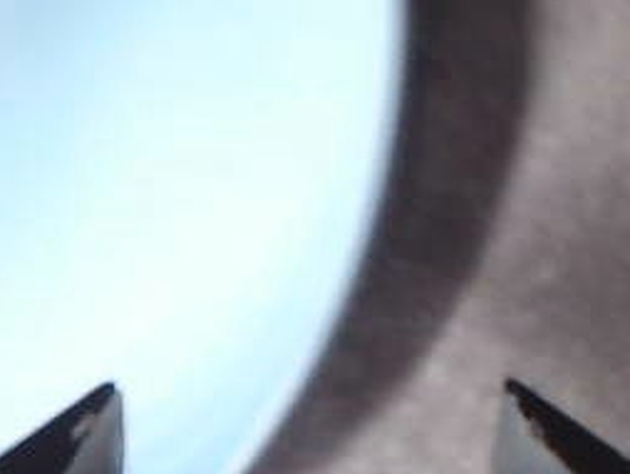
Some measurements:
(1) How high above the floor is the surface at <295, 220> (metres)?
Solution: 0.000m
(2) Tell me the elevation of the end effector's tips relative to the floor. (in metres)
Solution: 0.048m
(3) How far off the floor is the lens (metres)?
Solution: 0.167m
